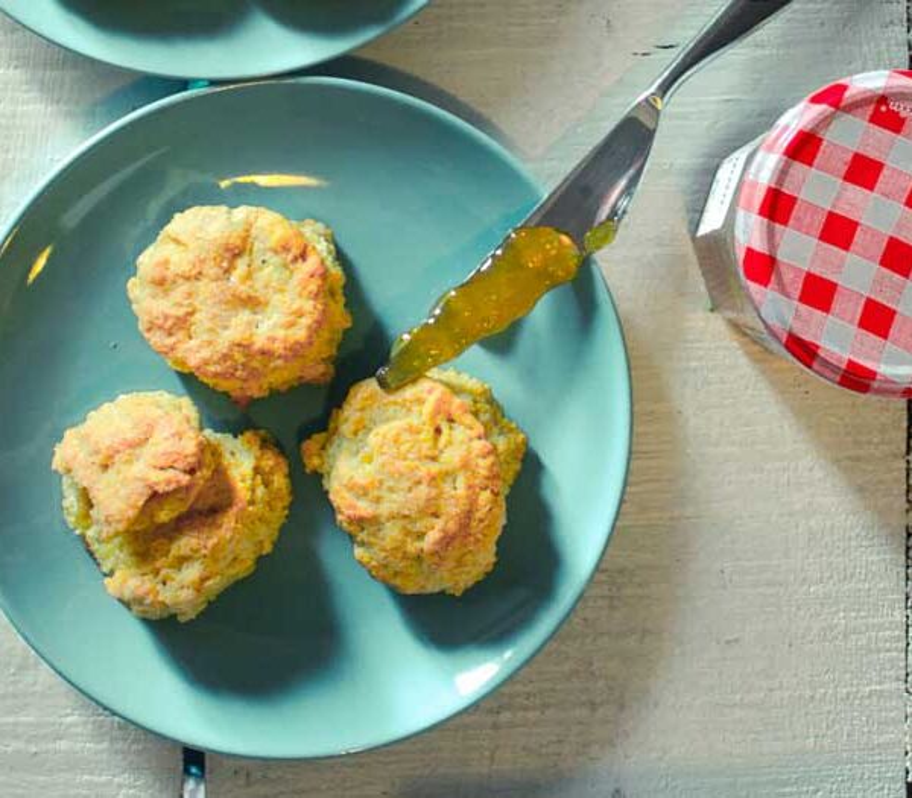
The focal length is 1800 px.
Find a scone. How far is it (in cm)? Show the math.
Location: (187, 534)
Edges: (53, 458), (269, 549)
Apparent size = sqrt((269 - 53)**2 + (549 - 458)**2) = 234 px
Actual size ~ 6.4 cm
Depth = focal length * actual size / apparent size = 1800 * 6.4 / 234 = 49.2 cm
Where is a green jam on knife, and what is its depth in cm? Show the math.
Location: (490, 298)
Edges: (377, 380), (608, 222)
Apparent size = sqrt((608 - 377)**2 + (380 - 222)**2) = 280 px
Actual size ~ 7.8 cm
Depth = focal length * actual size / apparent size = 1800 * 7.8 / 280 = 50.1 cm
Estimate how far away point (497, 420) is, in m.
0.510
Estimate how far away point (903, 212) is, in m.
0.509
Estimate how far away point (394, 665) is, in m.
0.517
